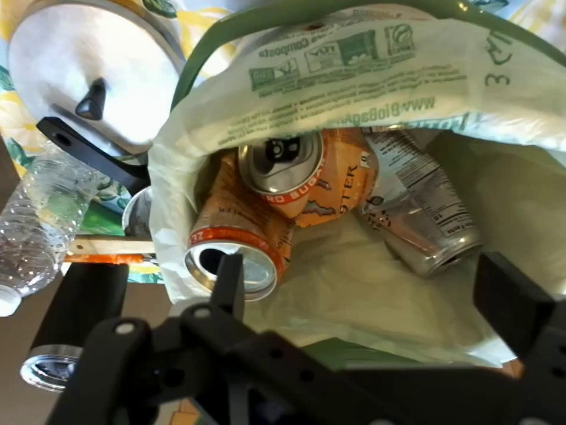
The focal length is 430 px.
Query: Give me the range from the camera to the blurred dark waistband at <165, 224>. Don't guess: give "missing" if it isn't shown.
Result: missing
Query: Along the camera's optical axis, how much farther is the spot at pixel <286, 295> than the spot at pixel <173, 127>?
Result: 3.8 inches
